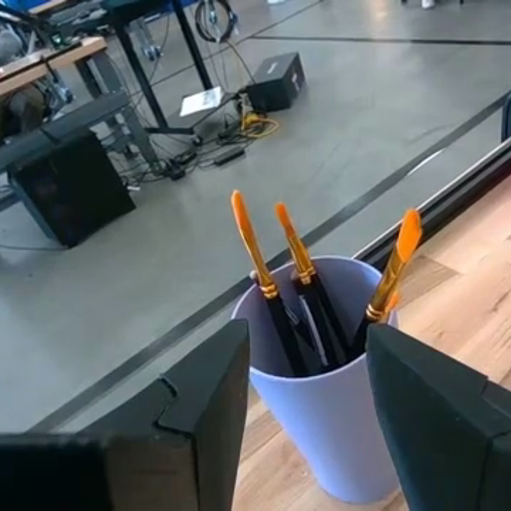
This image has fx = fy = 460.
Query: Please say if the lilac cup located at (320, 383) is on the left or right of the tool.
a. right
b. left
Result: a
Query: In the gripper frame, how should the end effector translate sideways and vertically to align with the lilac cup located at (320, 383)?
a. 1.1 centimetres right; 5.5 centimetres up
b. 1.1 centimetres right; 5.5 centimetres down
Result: b
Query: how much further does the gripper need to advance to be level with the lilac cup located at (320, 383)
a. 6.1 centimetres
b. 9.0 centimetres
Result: a
